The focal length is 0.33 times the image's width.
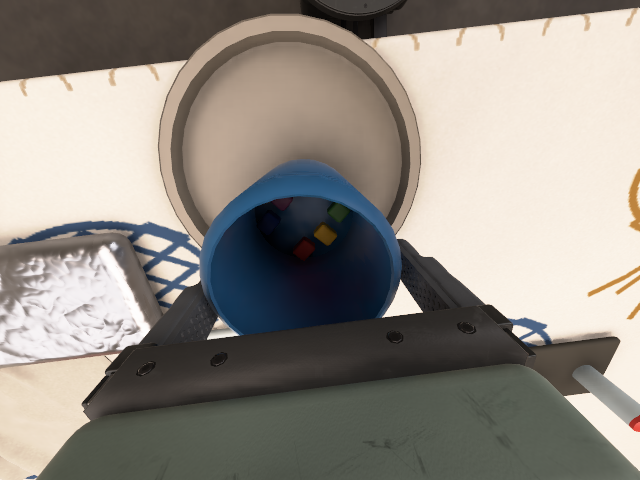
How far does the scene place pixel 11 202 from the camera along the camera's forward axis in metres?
0.222

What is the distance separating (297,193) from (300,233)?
0.144 meters

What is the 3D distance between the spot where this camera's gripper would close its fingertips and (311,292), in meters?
0.042

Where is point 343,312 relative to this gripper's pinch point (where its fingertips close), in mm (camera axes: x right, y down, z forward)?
(22, 34, -3)

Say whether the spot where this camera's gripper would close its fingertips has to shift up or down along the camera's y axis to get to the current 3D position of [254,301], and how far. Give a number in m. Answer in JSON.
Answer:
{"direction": "down", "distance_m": 0.026}

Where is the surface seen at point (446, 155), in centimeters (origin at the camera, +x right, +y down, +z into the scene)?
(12.3, -8.2, 22.7)

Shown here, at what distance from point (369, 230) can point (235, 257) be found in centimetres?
9.8

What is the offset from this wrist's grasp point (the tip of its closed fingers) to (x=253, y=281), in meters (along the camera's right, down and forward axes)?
(-0.043, 0.015, 0.013)

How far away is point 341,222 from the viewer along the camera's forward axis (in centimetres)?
24.0

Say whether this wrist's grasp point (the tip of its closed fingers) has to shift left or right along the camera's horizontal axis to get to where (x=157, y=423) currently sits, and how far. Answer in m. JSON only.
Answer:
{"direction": "left", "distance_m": 0.029}

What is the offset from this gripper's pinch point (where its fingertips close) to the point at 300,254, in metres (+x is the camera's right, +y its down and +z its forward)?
(-0.013, -0.001, 0.072)

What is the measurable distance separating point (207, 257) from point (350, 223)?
158 millimetres

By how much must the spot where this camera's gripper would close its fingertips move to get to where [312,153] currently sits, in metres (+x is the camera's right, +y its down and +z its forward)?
(-0.001, -0.095, 0.053)

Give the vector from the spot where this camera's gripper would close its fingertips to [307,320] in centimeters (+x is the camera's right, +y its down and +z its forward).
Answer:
(-0.2, 4.1, 0.1)

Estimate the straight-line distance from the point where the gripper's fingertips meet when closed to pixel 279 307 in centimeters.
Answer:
4.2

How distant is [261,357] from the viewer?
6.6cm

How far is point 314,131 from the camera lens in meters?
0.209

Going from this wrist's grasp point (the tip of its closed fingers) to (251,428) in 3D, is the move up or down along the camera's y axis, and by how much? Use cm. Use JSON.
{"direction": "down", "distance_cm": 2.3}

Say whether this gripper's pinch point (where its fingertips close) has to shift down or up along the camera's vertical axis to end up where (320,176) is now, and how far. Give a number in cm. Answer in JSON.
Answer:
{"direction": "up", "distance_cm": 4.6}

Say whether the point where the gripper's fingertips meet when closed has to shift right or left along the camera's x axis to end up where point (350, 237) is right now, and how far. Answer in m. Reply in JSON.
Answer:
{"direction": "right", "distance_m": 0.036}
